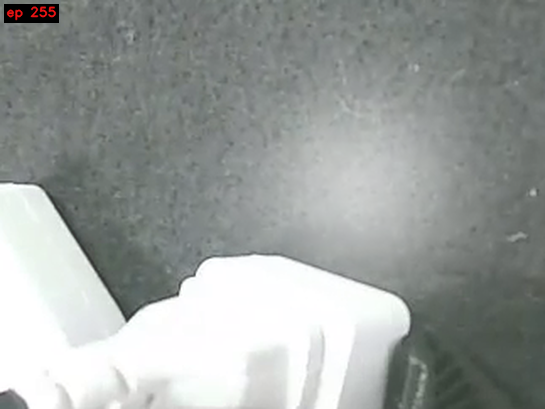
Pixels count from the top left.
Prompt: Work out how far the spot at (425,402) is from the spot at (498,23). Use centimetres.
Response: 5.8

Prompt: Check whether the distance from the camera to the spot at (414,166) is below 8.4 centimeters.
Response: No.

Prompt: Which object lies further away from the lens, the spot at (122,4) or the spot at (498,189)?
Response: spot at (122,4)

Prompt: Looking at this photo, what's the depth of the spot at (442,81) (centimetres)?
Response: 12.3

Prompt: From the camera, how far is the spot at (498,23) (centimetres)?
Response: 11.9

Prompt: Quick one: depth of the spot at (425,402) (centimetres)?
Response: 10.7

